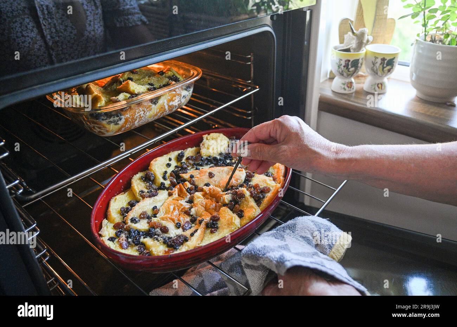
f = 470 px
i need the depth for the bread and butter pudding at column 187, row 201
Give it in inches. 29.6 in
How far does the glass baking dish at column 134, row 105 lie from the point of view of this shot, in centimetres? 71.4 cm
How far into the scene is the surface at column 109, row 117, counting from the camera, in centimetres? 69.5 cm
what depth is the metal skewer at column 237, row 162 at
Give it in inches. 29.6 in
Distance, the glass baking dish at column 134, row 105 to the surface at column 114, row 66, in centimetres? 15.5 cm
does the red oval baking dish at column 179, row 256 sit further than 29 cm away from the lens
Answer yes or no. yes
